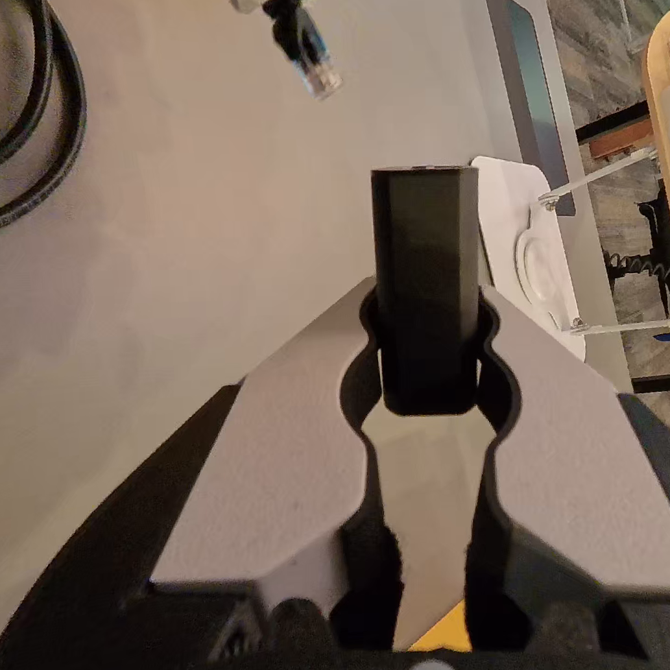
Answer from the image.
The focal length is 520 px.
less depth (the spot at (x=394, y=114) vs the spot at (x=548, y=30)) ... spot at (x=394, y=114)
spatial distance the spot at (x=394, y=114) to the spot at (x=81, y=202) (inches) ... 9.5
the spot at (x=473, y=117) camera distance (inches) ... 18.8
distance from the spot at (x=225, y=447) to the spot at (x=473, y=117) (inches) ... 18.7
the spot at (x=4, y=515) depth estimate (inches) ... 8.3
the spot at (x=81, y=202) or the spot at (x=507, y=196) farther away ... spot at (x=507, y=196)
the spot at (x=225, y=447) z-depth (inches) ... 3.4
